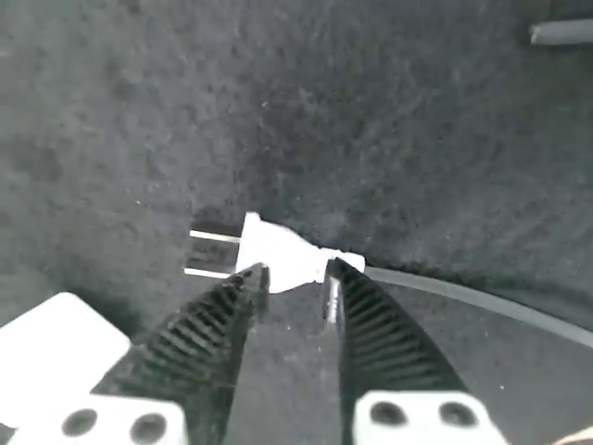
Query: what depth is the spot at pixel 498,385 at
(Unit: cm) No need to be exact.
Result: 15cm
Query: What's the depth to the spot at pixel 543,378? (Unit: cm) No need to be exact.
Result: 15cm
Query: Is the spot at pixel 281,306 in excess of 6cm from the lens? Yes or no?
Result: yes
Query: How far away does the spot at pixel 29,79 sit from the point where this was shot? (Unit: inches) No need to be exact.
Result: 4in
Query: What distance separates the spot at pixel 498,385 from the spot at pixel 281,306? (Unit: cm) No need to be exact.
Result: 9cm
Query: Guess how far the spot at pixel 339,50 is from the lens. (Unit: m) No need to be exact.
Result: 0.09m
